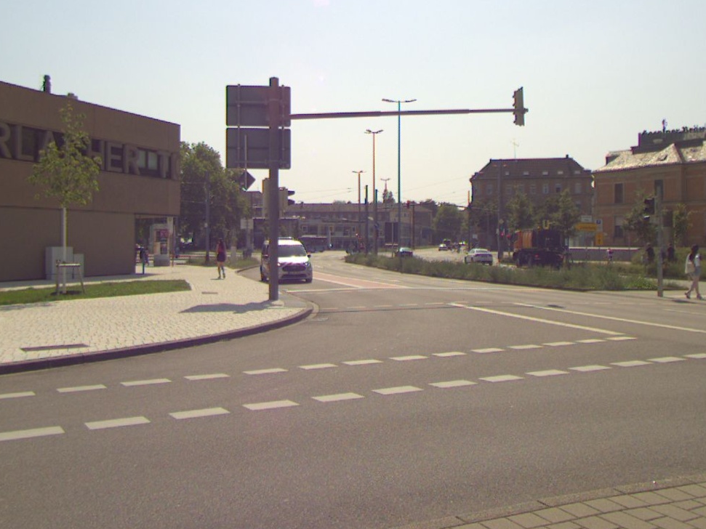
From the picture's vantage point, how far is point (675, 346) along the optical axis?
33.0 feet

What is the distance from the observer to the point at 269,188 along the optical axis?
67.2ft

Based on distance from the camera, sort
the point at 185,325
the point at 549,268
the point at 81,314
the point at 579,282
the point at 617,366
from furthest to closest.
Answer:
the point at 549,268 → the point at 579,282 → the point at 81,314 → the point at 185,325 → the point at 617,366

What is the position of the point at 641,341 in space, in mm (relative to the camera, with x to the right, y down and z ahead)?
(4062, 1027, 10494)

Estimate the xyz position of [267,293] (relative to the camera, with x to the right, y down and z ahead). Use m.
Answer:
(-2.45, 0.78, 20.13)

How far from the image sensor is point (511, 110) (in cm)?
2312

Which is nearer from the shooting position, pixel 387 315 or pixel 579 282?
pixel 387 315

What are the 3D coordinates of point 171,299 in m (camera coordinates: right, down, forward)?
(-4.45, 0.84, 17.35)

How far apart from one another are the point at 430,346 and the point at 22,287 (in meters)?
16.2

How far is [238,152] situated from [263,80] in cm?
219

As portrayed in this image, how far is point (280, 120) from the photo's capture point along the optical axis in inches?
823

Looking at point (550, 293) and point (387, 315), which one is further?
point (550, 293)

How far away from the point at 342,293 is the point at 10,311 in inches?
345

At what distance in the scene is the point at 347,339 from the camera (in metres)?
10.8

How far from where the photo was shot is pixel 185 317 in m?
13.3

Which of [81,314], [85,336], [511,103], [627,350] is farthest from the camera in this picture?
[511,103]

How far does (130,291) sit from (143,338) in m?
10.4

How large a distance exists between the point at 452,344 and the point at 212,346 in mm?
3415

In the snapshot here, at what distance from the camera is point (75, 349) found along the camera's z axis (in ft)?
30.8

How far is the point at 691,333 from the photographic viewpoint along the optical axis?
1144 centimetres

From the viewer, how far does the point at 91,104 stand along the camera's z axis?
3127 centimetres

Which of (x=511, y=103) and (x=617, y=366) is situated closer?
(x=617, y=366)

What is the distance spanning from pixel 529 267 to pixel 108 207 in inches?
751
